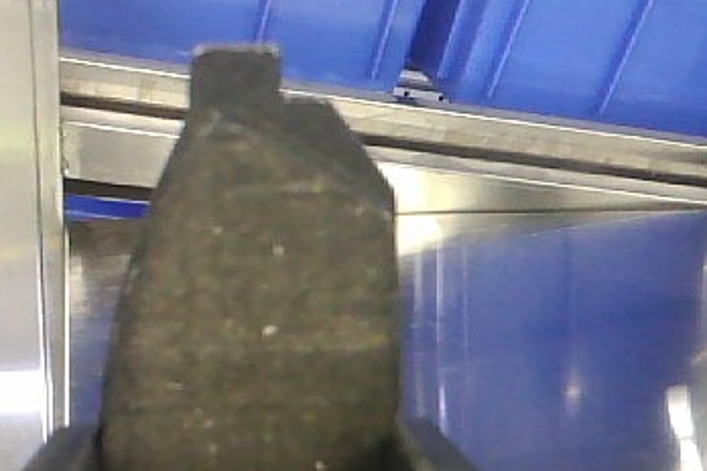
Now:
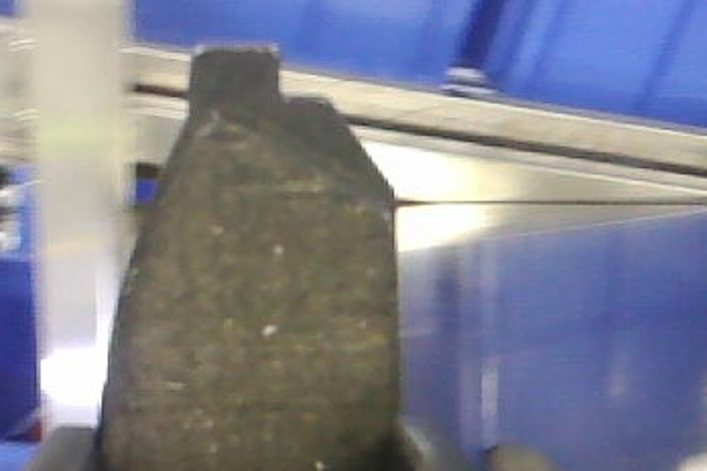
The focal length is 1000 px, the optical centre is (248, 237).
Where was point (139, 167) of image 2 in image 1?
[66, 183]
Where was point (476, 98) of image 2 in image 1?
[425, 105]
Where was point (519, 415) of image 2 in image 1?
[472, 439]
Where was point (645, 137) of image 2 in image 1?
[595, 143]
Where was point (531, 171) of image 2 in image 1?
[479, 179]
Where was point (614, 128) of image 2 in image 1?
[564, 135]
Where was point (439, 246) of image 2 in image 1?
hidden
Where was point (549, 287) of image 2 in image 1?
[501, 301]
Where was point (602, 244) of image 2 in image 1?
[554, 255]
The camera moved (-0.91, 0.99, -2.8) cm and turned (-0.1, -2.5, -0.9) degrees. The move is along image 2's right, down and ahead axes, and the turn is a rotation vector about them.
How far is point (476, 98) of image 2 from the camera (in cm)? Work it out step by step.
Same point in image 1: (425, 105)
Lens distortion: small
With the camera's turn undone = (425, 105) rotated by (0.1, 2.5, 0.9) degrees = (473, 105)
Disparity in y = 105 - 98 = 7 px, too small to triangulate
Depth by eye ≈ 76.4 cm
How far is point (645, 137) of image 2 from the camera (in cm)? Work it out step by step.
Same point in image 1: (595, 143)
Lens distortion: small
With the camera's turn undone = (595, 143) rotated by (0.1, 2.5, 0.9) degrees = (646, 146)
Disparity in y = 146 - 137 = 9 px, too small to triangulate
Depth by eye ≈ 79.8 cm
